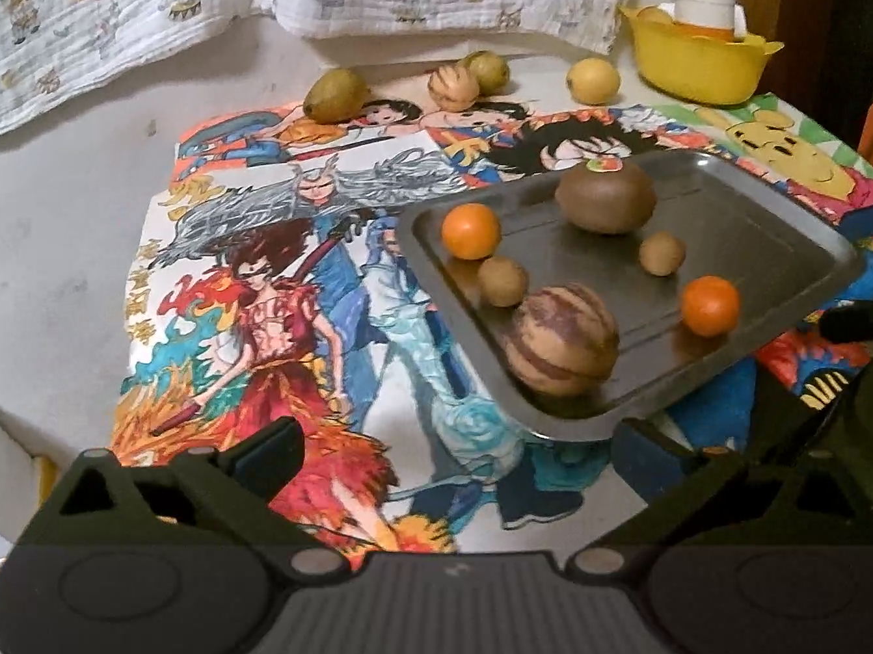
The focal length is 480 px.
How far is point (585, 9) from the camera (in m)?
0.511
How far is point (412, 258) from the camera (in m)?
0.277
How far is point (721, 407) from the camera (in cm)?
20.1
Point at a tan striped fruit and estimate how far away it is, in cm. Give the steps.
Location: (563, 342)
Opposite edges: (505, 351), (617, 331)
Size in pixels = √((617 - 505)² + (351 - 331)²) = 114 px
Physical size ≈ 4.7 cm
Depth = focal length · physical size / size in pixels = 480 · 4.7 / 114 = 19.8 cm
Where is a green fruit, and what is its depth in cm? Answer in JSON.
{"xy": [339, 92], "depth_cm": 44.3}
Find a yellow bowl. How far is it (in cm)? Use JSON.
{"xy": [697, 69], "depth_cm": 47.2}
